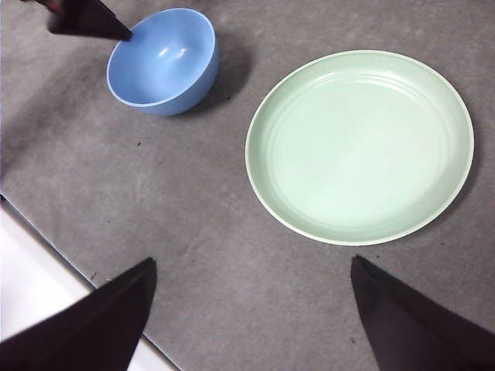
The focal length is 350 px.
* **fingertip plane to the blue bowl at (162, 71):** 15 inches.
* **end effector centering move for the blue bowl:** Left 5 inches, up 2 inches.
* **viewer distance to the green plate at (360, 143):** 13 inches.
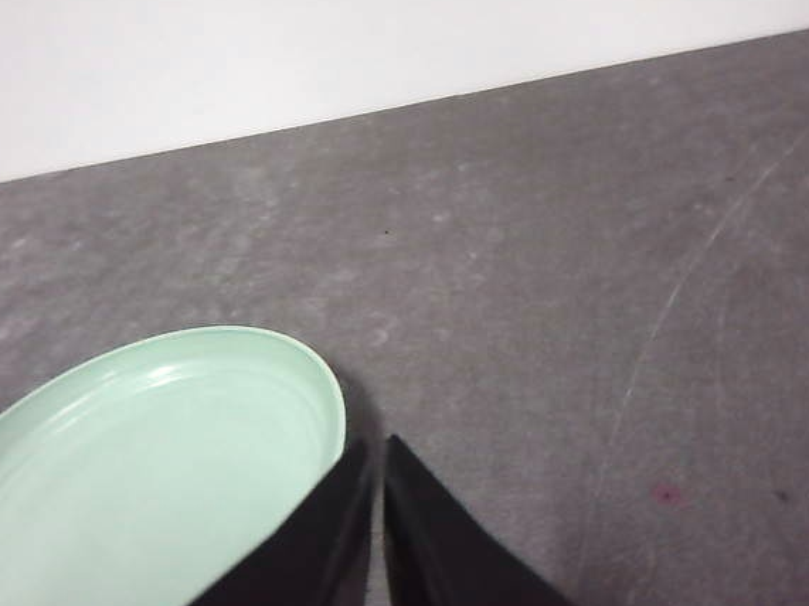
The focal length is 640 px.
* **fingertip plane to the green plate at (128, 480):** 6 inches.
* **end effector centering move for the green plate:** Left 5 inches, down 5 inches.
